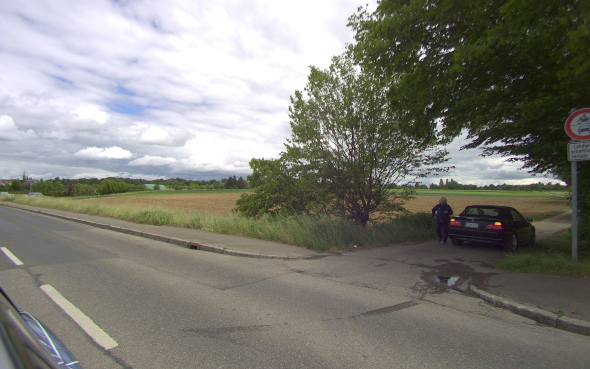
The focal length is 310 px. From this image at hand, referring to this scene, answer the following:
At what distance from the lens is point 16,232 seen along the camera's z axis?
1182 cm

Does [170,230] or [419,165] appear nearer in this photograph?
[170,230]

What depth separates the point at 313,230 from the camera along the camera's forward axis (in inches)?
369

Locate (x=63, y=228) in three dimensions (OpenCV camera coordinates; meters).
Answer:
(-10.09, 1.93, 13.64)

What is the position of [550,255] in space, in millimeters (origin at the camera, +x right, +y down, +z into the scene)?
(6774, 1837, 7984)

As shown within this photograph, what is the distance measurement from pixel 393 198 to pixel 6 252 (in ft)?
45.0

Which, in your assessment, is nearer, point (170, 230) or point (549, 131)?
point (549, 131)

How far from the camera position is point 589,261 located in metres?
7.37

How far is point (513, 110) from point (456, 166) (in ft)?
22.4

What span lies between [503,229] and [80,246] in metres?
12.1

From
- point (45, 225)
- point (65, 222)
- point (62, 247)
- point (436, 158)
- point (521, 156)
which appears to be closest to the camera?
point (62, 247)

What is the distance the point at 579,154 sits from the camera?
839cm

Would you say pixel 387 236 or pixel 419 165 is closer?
pixel 387 236

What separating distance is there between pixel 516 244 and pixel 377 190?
580 centimetres

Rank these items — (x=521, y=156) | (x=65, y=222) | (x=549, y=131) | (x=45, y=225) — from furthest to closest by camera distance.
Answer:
(x=65, y=222) → (x=45, y=225) → (x=521, y=156) → (x=549, y=131)

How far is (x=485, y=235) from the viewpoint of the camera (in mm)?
8858

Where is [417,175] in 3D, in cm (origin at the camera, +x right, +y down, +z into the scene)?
(608, -39, 1470)

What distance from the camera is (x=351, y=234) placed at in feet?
31.5

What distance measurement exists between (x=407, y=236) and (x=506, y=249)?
10.1ft

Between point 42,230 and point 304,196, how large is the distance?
1125cm

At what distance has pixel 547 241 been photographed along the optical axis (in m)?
11.9

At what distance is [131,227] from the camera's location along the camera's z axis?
42.4ft

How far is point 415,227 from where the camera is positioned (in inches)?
506
